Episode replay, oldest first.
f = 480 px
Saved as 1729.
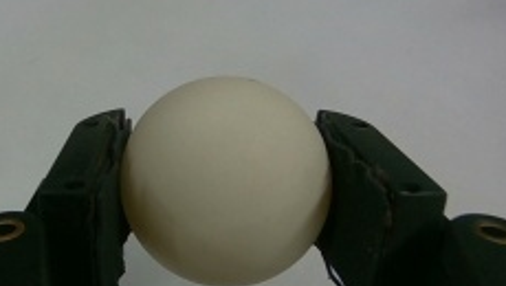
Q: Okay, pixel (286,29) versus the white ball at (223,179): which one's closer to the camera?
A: The white ball at (223,179).
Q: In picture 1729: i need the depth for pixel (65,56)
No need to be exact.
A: 9 in.
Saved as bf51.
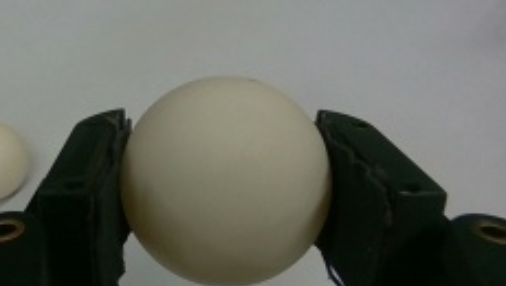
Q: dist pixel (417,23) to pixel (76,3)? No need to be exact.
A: 9 in.
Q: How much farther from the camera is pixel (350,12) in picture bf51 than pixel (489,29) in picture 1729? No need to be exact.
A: 2 in.
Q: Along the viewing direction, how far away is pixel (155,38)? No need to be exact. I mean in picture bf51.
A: 12 in.
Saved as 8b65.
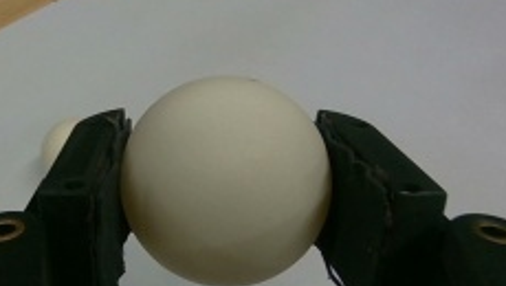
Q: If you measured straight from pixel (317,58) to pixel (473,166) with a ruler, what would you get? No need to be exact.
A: 5 in.
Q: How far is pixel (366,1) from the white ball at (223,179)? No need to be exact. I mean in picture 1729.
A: 10 in.
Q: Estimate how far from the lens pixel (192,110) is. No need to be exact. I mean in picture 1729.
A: 3 in.
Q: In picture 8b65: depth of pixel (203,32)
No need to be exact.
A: 14 in.
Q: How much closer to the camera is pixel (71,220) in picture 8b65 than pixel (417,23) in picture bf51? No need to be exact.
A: 10 in.
